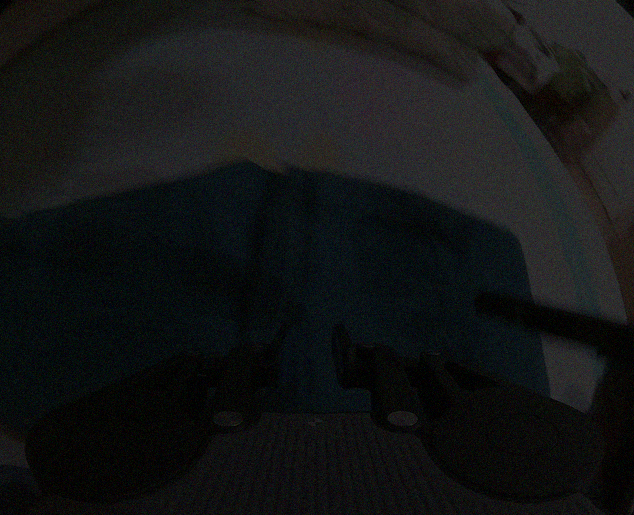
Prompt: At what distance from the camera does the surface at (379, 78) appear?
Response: 404 mm.

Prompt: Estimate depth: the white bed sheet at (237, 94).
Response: 303 mm.

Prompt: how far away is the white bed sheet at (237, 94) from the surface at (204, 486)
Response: 370 mm.

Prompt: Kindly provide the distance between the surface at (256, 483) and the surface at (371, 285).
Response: 200 mm.

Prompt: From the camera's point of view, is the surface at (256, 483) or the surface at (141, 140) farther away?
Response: The surface at (141, 140).

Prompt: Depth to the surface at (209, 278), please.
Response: 200 mm.

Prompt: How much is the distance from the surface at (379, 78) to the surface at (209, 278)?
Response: 418 mm.

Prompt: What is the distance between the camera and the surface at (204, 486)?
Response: 41 mm.

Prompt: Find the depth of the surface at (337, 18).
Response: 475 mm.

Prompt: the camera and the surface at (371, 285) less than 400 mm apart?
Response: Yes.

